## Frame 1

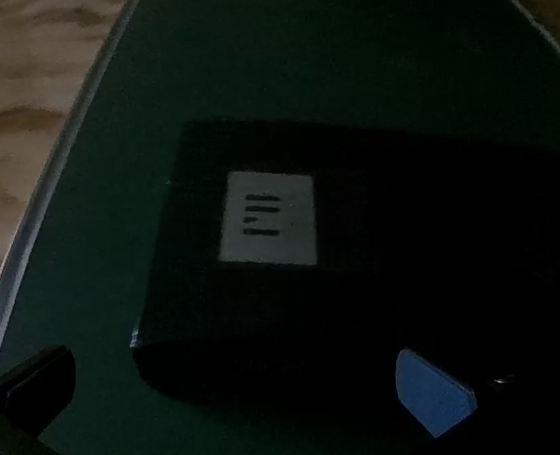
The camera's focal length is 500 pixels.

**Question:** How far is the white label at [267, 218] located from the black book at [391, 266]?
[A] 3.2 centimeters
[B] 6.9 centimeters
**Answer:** [B] 6.9 centimeters

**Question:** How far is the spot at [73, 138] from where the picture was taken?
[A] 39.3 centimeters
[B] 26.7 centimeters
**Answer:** [A] 39.3 centimeters

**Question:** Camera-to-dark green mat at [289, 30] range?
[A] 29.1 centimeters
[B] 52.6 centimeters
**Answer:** [B] 52.6 centimeters

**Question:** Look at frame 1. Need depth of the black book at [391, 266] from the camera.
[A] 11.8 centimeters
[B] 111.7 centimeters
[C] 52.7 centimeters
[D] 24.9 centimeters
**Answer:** [D] 24.9 centimeters

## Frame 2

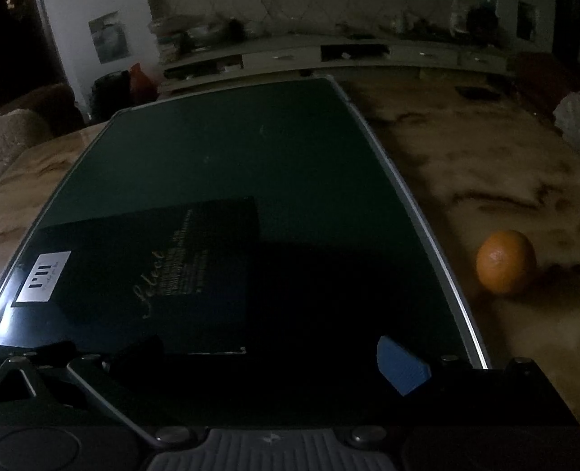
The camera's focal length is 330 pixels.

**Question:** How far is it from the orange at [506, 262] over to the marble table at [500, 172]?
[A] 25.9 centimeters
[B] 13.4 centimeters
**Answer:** [A] 25.9 centimeters

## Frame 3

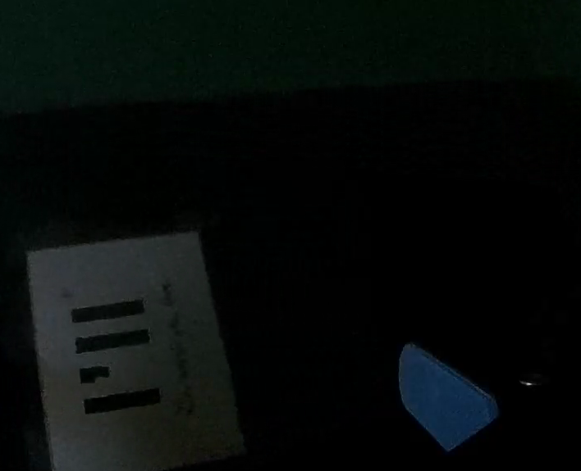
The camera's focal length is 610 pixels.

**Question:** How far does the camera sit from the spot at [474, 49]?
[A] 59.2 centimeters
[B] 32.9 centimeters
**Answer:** [B] 32.9 centimeters

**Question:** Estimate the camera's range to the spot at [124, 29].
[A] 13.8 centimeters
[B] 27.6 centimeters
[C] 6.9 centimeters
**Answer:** [B] 27.6 centimeters

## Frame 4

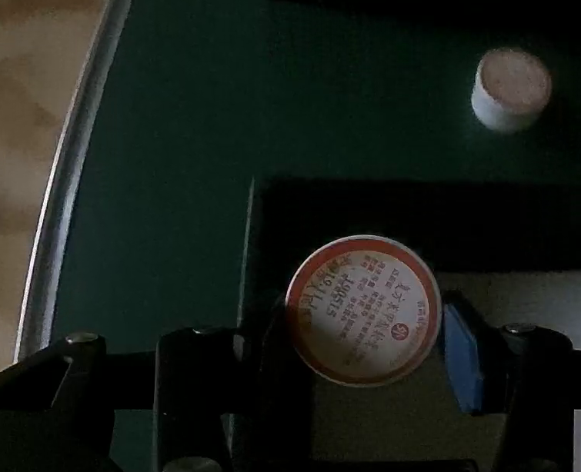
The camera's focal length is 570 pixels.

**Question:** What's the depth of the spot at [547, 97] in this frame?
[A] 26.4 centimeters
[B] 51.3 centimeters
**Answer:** [A] 26.4 centimeters

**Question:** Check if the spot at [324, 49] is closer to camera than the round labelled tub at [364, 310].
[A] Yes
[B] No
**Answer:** [B] No

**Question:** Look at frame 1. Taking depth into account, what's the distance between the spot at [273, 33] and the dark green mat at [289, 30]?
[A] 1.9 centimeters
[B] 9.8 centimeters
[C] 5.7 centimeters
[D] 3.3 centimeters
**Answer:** [A] 1.9 centimeters

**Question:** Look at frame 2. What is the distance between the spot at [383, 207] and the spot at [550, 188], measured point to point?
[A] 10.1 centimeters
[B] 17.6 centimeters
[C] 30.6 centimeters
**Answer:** [C] 30.6 centimeters

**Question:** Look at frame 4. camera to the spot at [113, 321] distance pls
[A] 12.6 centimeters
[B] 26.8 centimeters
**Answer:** [B] 26.8 centimeters

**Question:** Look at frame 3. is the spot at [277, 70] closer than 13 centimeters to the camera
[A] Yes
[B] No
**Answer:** [B] No

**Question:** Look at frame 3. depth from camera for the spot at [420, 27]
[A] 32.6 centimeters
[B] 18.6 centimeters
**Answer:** [A] 32.6 centimeters

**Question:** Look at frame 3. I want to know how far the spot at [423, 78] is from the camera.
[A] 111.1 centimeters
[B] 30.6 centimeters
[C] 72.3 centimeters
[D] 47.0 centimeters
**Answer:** [B] 30.6 centimeters

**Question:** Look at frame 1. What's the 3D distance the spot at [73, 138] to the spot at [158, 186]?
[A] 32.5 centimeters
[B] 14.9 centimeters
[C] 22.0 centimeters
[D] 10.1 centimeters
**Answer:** [D] 10.1 centimeters

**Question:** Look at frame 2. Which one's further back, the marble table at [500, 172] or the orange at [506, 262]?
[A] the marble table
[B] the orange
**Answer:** [A] the marble table

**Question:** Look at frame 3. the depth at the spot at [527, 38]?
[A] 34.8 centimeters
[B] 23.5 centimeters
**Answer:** [A] 34.8 centimeters

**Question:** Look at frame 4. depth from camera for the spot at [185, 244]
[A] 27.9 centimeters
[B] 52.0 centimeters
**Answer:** [A] 27.9 centimeters

